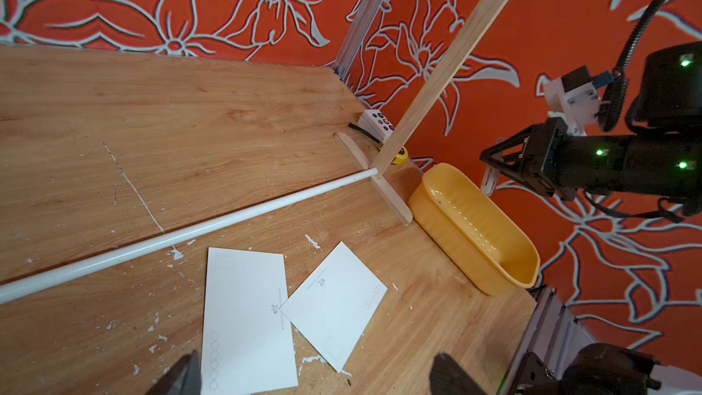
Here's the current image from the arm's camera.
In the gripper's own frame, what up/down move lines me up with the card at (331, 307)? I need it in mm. In the gripper's own frame, the vertical correction needed to align with the card at (331, 307) is 182 mm down.
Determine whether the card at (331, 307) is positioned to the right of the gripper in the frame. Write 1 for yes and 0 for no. 1
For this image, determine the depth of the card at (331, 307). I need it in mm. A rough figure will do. Seen from the camera, the card at (331, 307) lies at a depth of 362 mm.
